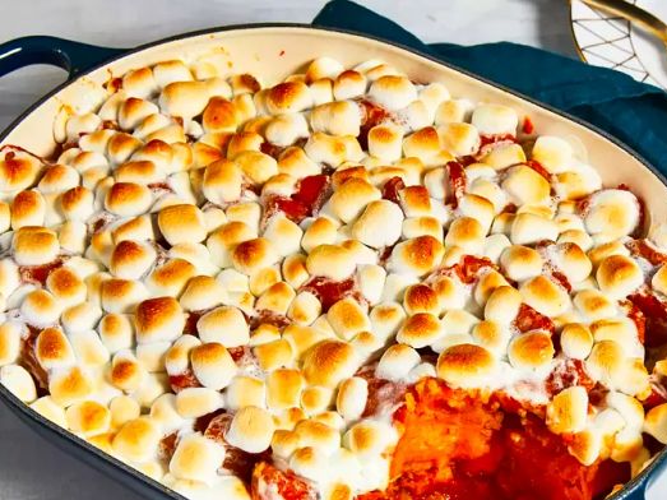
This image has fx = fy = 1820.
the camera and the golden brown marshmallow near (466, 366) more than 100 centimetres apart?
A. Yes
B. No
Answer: B. No
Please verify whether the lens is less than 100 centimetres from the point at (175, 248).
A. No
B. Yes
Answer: B. Yes
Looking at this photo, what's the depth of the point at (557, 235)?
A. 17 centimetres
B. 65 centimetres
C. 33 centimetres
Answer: B. 65 centimetres
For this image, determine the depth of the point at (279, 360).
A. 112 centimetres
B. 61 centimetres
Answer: B. 61 centimetres
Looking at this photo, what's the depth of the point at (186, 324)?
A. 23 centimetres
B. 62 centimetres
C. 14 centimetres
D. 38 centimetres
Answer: B. 62 centimetres
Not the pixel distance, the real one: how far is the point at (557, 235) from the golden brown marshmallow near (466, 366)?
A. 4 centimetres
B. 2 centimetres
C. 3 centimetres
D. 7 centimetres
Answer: D. 7 centimetres
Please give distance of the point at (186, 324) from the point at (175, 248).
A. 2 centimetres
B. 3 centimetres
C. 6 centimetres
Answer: B. 3 centimetres
